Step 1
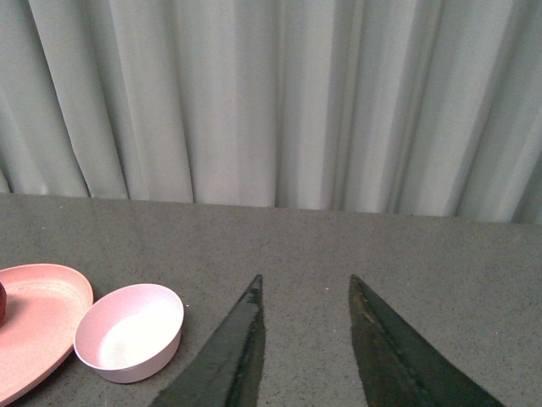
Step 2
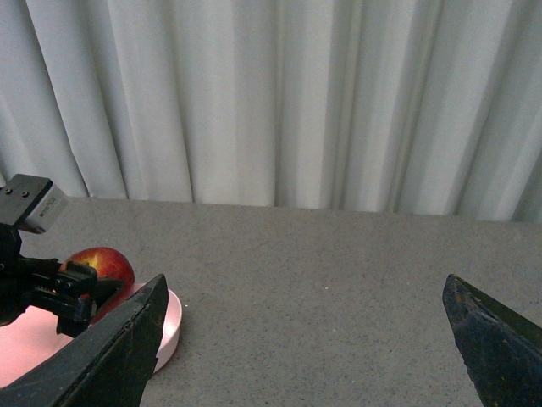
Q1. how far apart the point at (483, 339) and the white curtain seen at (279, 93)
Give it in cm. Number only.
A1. 59.7

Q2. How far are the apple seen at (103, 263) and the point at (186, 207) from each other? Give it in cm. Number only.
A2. 35.2

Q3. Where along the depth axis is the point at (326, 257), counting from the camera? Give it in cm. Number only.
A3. 56.8

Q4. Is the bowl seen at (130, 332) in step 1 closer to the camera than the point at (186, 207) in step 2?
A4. Yes

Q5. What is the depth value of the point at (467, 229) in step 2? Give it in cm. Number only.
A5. 64.4

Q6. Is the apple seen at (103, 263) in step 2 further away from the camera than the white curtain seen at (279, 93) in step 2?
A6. No

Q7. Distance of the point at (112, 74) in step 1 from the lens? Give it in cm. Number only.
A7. 60.8

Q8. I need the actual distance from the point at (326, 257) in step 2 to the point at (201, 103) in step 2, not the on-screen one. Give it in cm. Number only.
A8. 35.5

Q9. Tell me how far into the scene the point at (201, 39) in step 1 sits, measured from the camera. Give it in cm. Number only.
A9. 55.8

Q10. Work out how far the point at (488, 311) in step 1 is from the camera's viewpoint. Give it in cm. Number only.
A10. 46.9

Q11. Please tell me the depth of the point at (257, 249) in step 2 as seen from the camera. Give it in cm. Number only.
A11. 58.5

